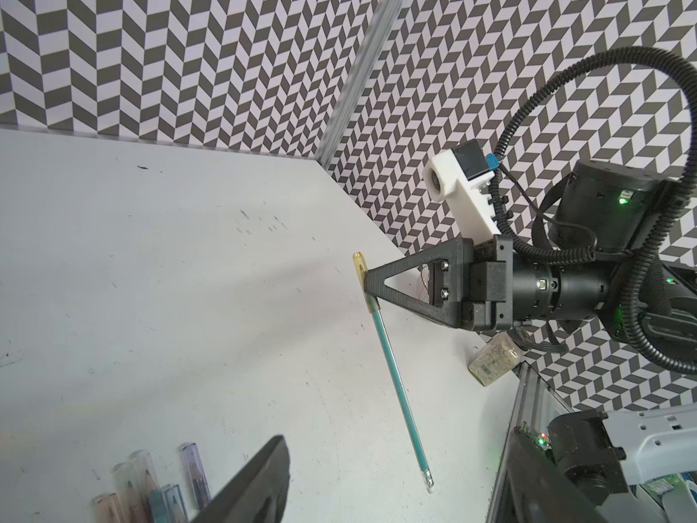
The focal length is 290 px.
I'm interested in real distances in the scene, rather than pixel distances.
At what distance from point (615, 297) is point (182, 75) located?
0.618 meters

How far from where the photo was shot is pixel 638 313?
18.5 cm

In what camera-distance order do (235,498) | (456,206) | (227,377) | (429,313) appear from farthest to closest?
(227,377), (456,206), (429,313), (235,498)

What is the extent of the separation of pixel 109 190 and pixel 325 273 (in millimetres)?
300

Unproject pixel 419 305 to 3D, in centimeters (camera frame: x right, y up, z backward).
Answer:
(5.7, -3.2, -22.0)

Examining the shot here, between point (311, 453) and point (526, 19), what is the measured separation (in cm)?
72.2

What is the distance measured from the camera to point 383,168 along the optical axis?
0.742 m

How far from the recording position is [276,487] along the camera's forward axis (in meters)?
0.088

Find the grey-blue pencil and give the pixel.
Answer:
(398,385)

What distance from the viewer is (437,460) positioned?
1.170 feet

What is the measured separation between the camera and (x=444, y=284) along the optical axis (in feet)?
0.716

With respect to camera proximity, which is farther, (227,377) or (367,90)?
(367,90)

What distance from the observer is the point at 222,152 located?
23.94 inches

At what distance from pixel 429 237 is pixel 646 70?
45.3 centimetres

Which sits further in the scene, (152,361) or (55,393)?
(152,361)

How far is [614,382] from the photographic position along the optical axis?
52.2 centimetres

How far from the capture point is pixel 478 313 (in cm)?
19.2

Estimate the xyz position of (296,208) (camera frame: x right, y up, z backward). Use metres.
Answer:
(-0.094, 0.094, -0.603)
